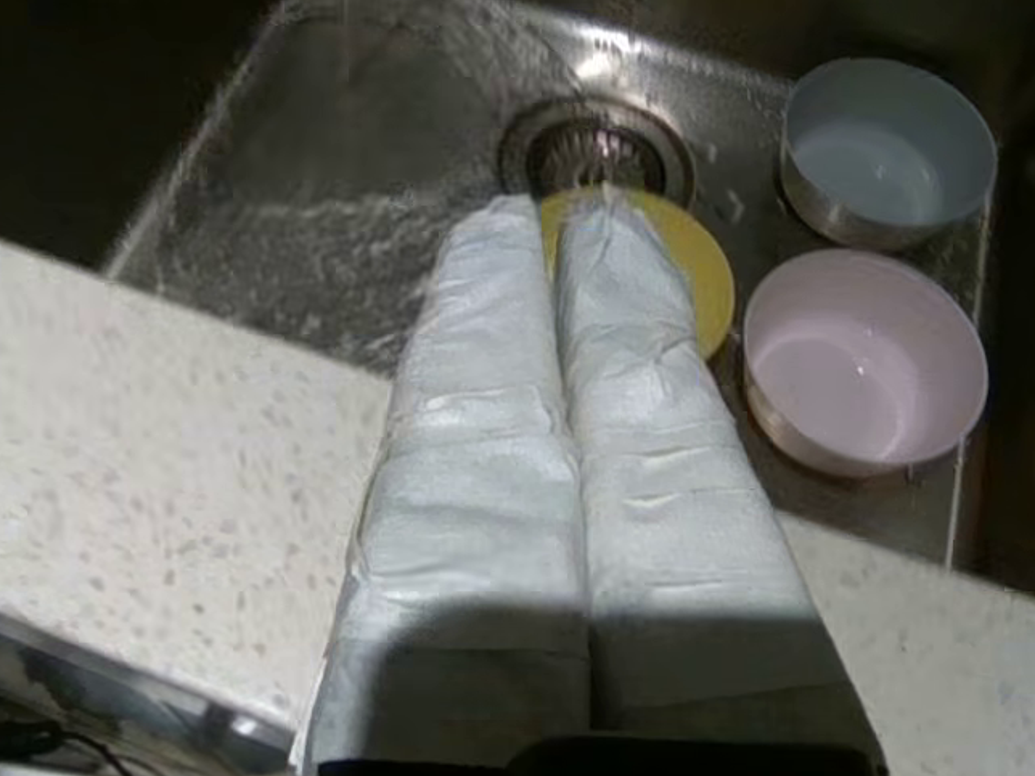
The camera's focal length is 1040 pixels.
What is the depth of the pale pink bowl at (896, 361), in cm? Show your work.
Actual span: about 11.6 cm
Endpoints: (744, 367), (985, 358)
Apparent span = sqrt((985 - 744)^2 + (367 - 358)^2) = 241 px
Distance from the camera = focal length * actual span / apparent span = 1040 * 11.6 / 241 = 50.1 cm
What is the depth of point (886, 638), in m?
0.263
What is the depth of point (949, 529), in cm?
50.4
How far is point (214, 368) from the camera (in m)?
0.297
